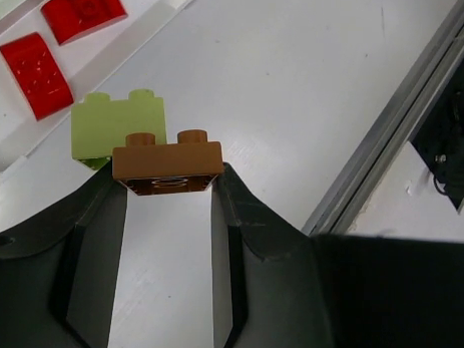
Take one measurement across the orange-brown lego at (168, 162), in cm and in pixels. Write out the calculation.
Real size ≈ 3.1 cm
Edge pixels: (113, 166), (221, 159)
Apparent size = √((221 − 113)² + (166 − 159)²) = 108 px
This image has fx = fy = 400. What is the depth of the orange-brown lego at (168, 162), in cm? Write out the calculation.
Depth = focal length × real size / apparent size = 400 × 3.1 / 108 = 11.5 cm
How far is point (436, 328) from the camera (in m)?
0.029
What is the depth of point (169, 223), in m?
0.344
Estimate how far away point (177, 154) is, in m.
0.114
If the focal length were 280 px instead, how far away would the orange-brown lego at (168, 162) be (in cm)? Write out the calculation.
Depth = focal length × real size / apparent size = 280 × 3.1 / 108 = 8.0 cm
